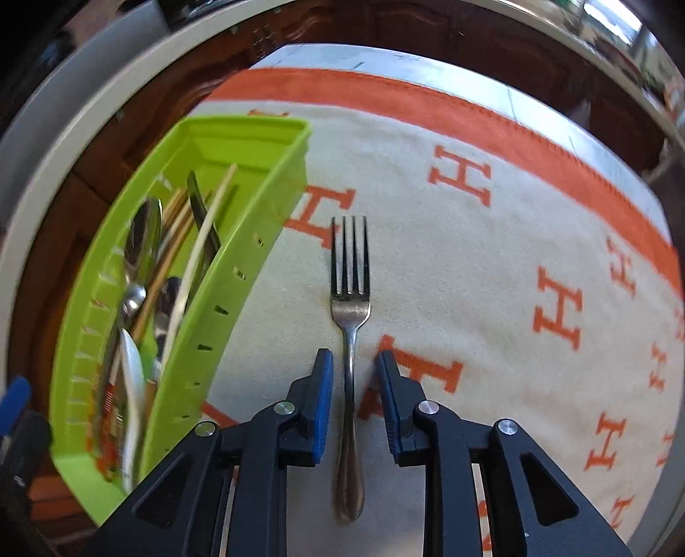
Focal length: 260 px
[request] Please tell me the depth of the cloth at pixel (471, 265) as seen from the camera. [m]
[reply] approx. 0.142 m
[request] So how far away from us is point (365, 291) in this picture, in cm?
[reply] approx. 13.6 cm
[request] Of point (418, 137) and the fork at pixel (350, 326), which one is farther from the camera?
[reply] point (418, 137)
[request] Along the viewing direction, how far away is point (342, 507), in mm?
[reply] approx. 105 mm
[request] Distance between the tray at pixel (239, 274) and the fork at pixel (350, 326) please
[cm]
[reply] approx. 6.2 cm
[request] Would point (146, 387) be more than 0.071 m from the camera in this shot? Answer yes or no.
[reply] yes
